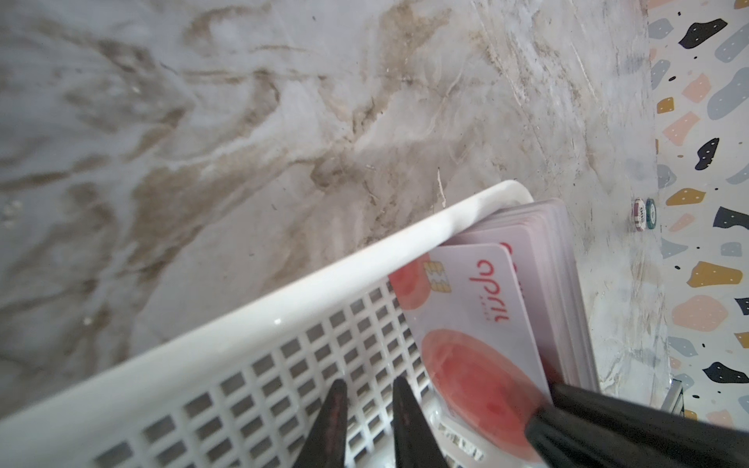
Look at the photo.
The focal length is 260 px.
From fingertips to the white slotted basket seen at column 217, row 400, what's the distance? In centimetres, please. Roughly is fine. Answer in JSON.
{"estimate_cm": 5}
